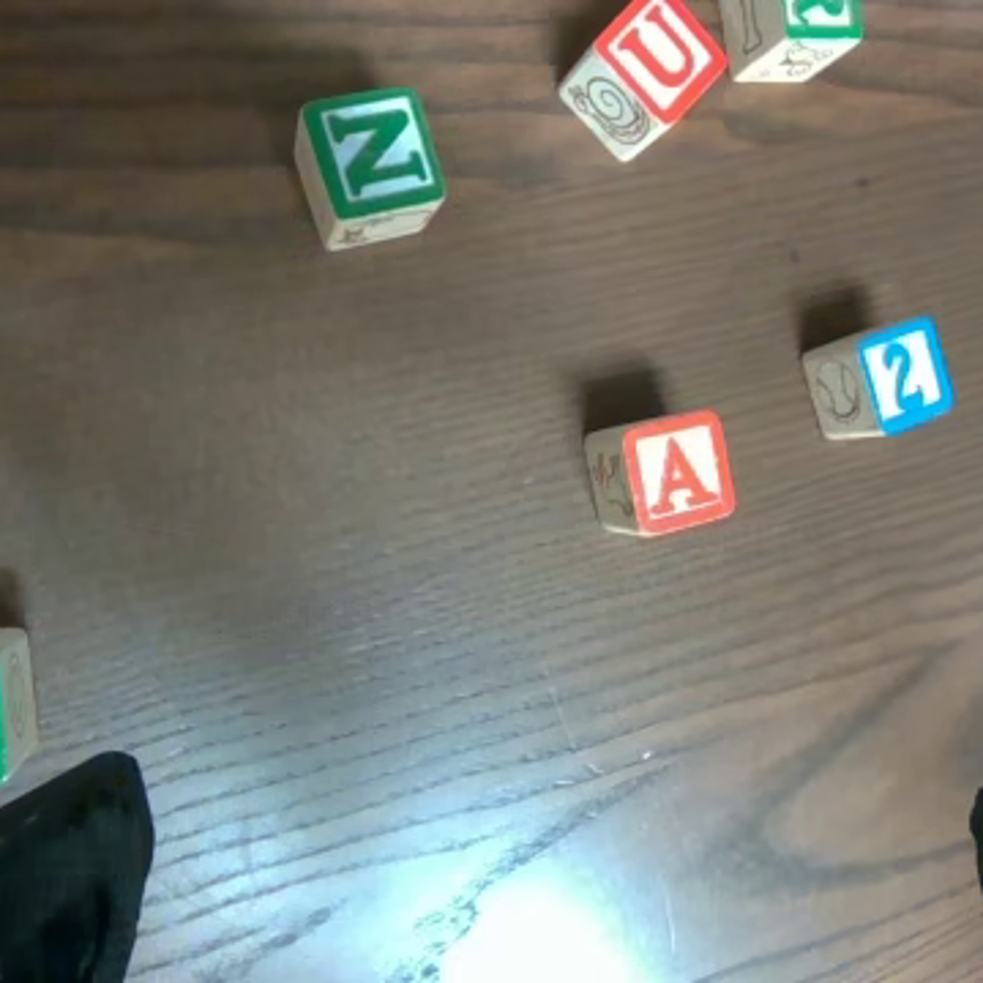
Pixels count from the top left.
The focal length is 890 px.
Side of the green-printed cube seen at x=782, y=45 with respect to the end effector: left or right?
Should be right.
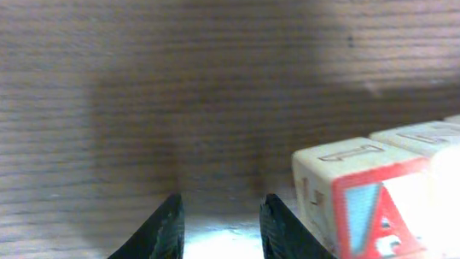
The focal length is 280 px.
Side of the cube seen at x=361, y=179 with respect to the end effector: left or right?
Should be right.
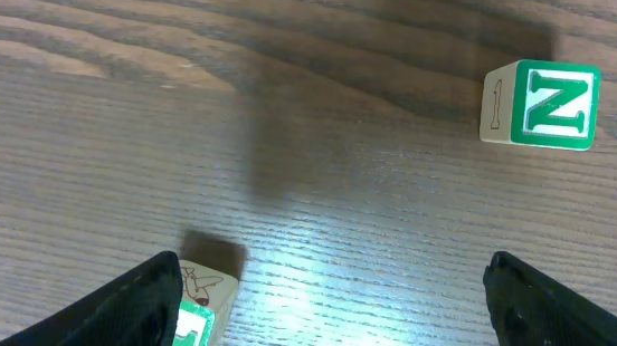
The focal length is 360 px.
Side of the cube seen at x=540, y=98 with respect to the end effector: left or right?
Should be right.
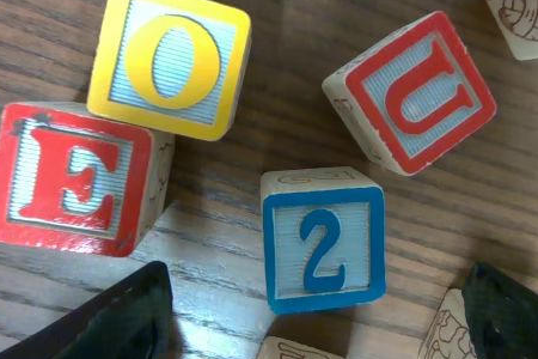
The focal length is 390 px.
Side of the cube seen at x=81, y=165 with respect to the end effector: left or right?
Should be left.
